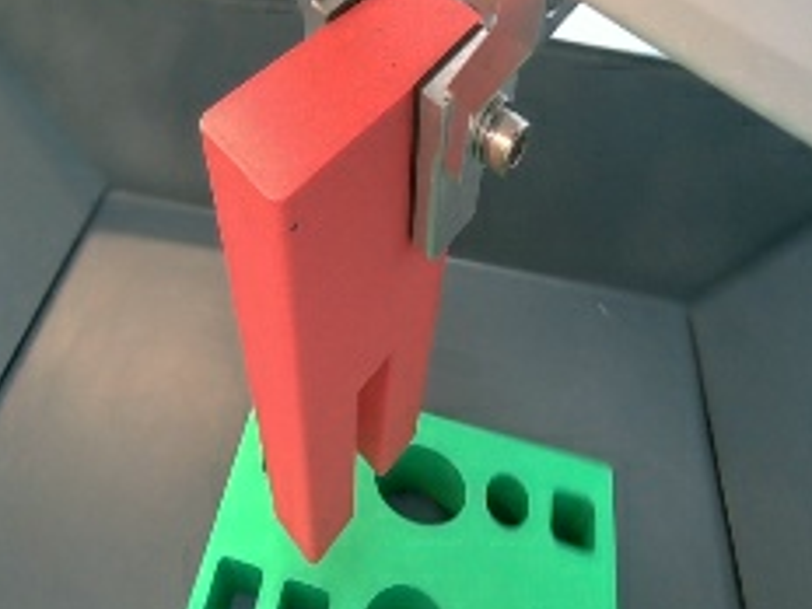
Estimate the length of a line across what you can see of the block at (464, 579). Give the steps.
Actual size ≈ 23.5 cm
Endpoints: (197, 579), (614, 579)
Apparent size = 614 − 197 = 417 px
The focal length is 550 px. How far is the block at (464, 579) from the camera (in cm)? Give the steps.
Distance = focal length × actual size / apparent size = 550 × 23.5 / 417 = 31.0 cm
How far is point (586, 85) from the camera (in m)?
0.40
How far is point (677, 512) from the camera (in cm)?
38.0
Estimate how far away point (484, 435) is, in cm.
35.0
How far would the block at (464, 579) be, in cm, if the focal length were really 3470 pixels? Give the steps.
Distance = focal length × actual size / apparent size = 3470 × 23.5 / 417 = 195.6 cm
